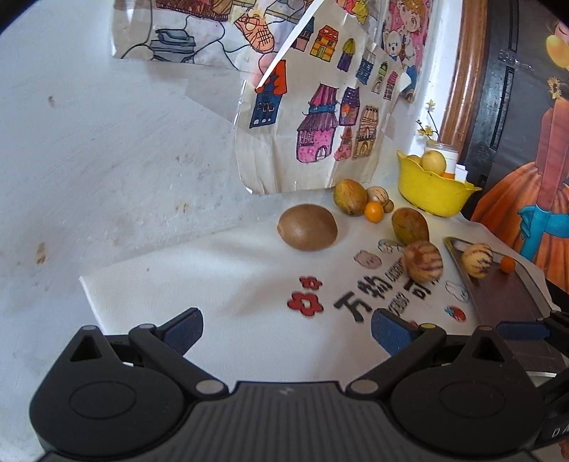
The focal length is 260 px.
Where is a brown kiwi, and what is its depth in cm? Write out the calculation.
Pixel: (308, 227)
Endpoints: (277, 227), (337, 227)
Apparent size = 337 - 277 = 60 px
True size ≈ 6.7 cm
Distance from the camera = focal length · true size / apparent size = 260 · 6.7 / 60 = 29.0 cm
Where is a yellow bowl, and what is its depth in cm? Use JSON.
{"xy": [432, 194], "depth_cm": 48.8}
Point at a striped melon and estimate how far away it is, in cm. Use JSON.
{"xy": [423, 261], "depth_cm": 26.5}
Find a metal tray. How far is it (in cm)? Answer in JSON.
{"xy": [505, 295], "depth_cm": 29.6}
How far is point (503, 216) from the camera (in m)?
0.683
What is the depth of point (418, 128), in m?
0.551
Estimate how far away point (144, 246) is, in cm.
22.8
